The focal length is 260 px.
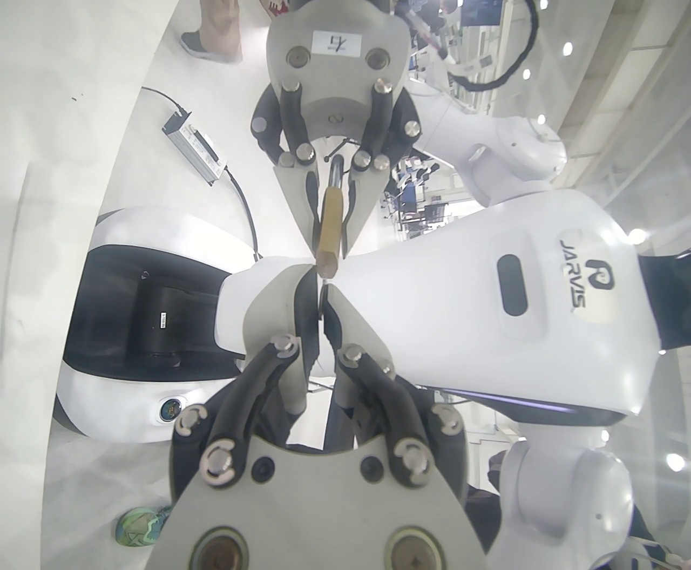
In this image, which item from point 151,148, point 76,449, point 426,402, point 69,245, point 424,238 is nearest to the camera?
point 426,402

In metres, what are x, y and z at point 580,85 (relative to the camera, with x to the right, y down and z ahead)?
(3.975, -3.178, 3.589)

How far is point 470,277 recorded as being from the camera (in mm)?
306

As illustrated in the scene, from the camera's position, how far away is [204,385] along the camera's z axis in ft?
2.166

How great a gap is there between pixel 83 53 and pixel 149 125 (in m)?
0.866

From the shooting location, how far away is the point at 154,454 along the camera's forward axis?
0.851 meters

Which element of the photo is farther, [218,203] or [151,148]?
[218,203]

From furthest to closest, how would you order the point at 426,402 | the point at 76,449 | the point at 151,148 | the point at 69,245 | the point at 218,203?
the point at 218,203 → the point at 151,148 → the point at 76,449 → the point at 69,245 → the point at 426,402

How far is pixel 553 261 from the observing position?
0.837 feet

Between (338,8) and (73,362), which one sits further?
(73,362)

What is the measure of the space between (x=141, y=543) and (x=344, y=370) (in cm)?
114.1

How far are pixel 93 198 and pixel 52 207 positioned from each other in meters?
0.040

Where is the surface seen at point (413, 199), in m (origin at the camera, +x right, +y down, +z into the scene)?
(1.645, -1.668, 4.867)

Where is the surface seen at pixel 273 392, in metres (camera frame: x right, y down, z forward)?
(-0.017, 0.035, 0.085)

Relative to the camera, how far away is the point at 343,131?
14.9cm

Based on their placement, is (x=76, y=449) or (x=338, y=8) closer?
(x=338, y=8)

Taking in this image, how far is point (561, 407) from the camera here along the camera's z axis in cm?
25.9

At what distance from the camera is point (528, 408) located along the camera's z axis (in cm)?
28.7

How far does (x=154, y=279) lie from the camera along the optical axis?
26.86 inches

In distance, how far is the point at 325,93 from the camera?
121 mm

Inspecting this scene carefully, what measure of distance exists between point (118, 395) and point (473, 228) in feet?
2.258

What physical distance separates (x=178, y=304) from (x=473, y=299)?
0.728m

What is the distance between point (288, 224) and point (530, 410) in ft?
5.712
